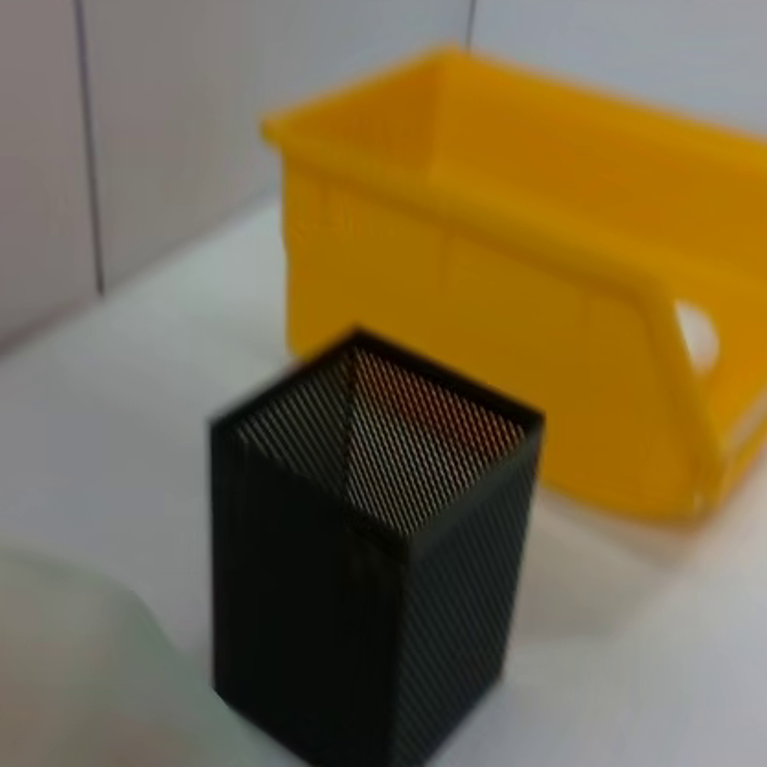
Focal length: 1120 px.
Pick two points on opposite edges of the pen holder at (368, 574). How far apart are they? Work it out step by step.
Physical size ≈ 9.9 cm
Edges: (212, 527), (518, 580)
Size in the image = sqrt((518 - 212)^2 + (580 - 527)^2) = 311 px
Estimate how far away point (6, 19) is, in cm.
46.5
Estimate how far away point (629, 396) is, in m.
0.416
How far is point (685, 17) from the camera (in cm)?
76.8
